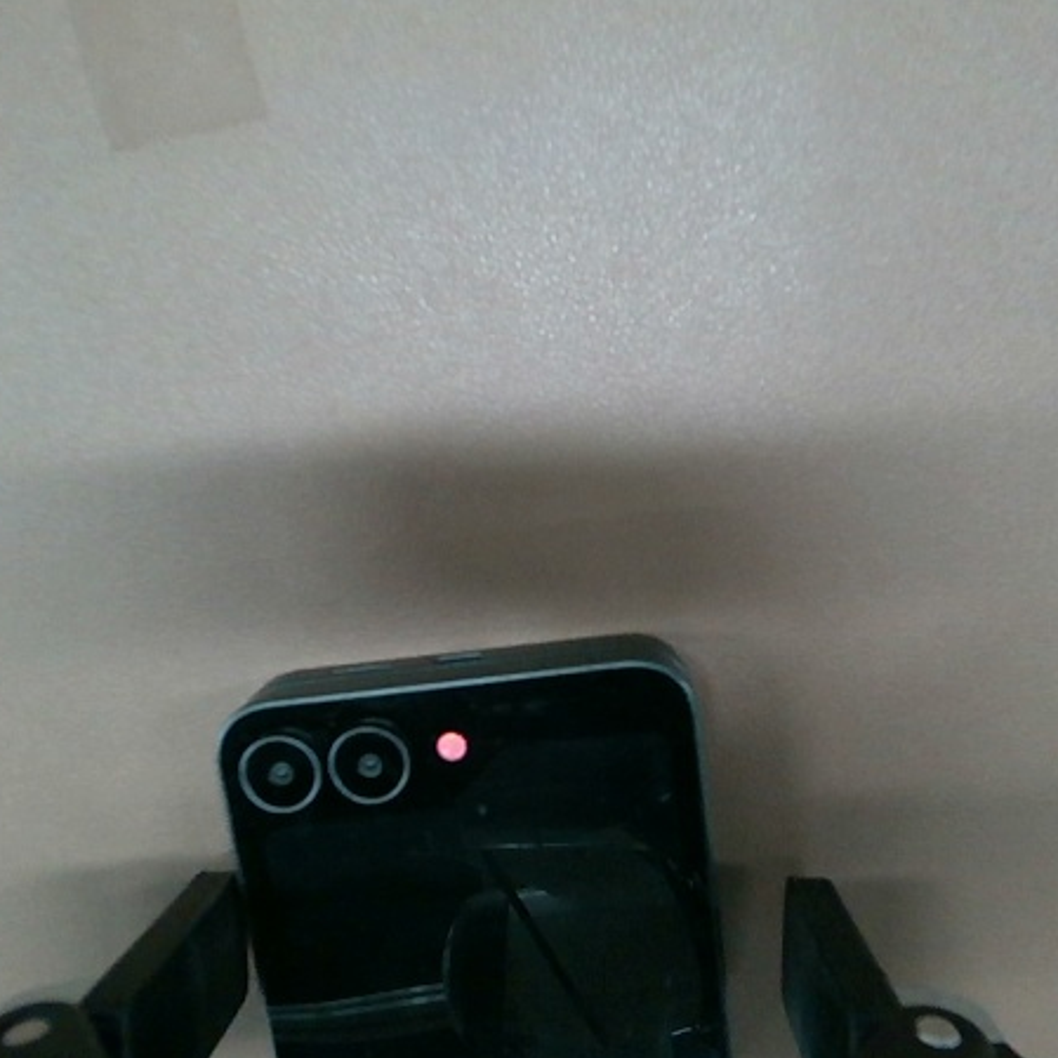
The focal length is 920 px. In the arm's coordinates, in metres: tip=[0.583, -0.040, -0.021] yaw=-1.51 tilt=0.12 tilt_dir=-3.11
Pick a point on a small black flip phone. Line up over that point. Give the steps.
Small black flip phone: pixel (474, 896)
Spot straight below the gripper: (517, 897)
Gap right in the picture ≈ -0.005 m
Gap up in the picture ≈ 0.017 m
Picture right, in the arm's axes = (cos(yaw), sin(yaw)) = (cos(-1.51), sin(-1.51)) = (0.061, -0.998)
Picture up, in the arm's axes = (-sin(yaw), cos(yaw)) = (0.998, 0.061)
Move = gap right * picture right + gap up * picture up = -0.005 * (0.061, -0.998) + 0.017 * (0.998, 0.061) = (0.017, 0.006) m
Goal = tip + move = (0.583, -0.040) + (0.017, 0.006) = (0.600, -0.034) m
Distance to move = sqrt(0.017^2 + 0.006^2) = 0.018 m
Already lined up (within 0.02 m)? 0.018 < 0.02, so yes
